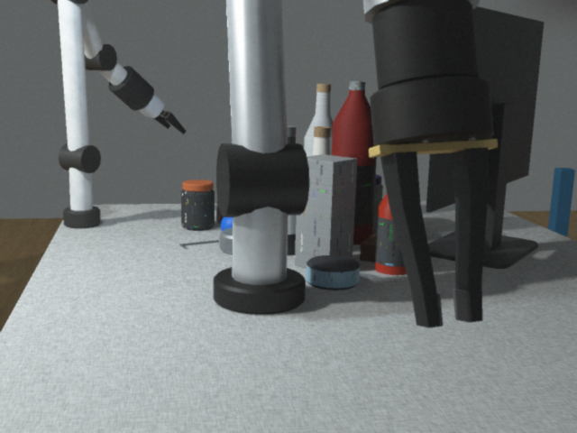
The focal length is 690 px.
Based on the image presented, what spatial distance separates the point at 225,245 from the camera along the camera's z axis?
1257 millimetres

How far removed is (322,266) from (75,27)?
69.6cm

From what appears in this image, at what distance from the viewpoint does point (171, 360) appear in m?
0.81

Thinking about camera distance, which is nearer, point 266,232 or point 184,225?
point 266,232

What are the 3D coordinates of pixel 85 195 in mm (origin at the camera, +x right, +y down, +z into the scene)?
(-417, -43, 1422)

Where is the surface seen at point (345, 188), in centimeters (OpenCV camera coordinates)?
(9.5, -4.6, 115.6)

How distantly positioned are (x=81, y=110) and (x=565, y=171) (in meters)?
1.84

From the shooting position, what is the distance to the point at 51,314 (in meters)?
0.94

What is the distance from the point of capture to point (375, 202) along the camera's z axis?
1.43 metres

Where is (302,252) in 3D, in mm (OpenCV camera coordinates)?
(24, 61, 1185)

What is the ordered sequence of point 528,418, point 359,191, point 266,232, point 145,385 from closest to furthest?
point 528,418, point 145,385, point 266,232, point 359,191

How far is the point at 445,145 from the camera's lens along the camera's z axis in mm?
469

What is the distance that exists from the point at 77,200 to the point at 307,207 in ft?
1.74

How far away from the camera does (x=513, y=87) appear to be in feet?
4.43

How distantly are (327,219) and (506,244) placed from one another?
1.354ft

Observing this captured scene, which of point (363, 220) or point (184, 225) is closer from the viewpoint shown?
point (363, 220)

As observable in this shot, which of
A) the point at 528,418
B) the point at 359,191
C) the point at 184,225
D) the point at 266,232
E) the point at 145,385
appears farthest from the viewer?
the point at 184,225

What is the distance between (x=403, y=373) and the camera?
0.79 meters

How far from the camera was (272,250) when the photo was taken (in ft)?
3.19

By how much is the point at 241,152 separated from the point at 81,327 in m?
0.31

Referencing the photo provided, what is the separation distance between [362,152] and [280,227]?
0.40 metres

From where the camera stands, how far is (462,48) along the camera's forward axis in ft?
1.48
